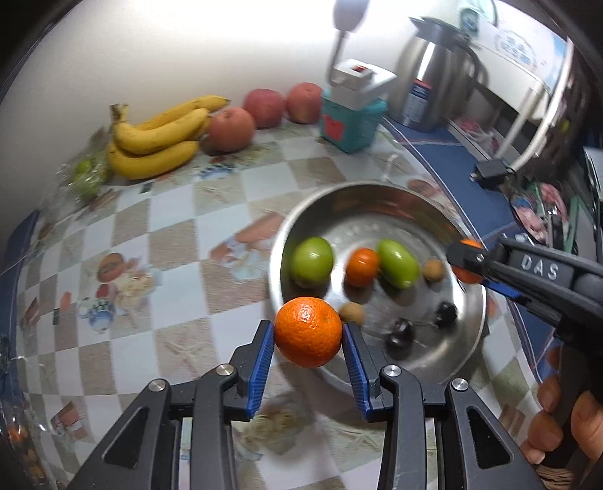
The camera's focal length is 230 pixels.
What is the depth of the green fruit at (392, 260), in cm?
22.6
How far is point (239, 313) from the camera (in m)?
0.21
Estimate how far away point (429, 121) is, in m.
0.38
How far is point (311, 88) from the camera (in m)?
0.32
